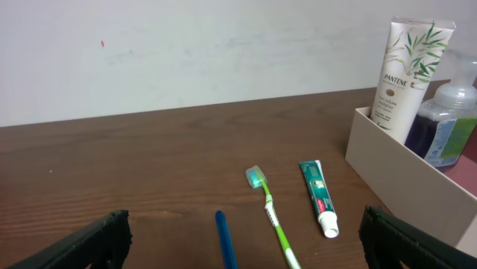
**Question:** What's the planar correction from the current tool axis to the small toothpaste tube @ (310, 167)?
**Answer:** right: 0.106 m, down: 0.133 m

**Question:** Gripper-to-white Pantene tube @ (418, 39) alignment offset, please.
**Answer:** right: 0.194 m, up: 0.050 m

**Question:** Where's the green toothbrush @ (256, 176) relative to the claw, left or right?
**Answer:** right

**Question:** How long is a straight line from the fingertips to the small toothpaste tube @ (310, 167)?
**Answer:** 0.292 m

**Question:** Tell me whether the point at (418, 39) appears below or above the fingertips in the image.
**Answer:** above

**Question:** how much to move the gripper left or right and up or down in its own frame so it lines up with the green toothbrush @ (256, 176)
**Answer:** right: 0.023 m, down: 0.143 m

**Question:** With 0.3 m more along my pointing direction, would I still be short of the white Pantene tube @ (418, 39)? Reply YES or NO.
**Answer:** NO

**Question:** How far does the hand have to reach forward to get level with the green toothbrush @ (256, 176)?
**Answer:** 0.228 m

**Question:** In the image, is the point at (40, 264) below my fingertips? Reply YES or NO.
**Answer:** YES

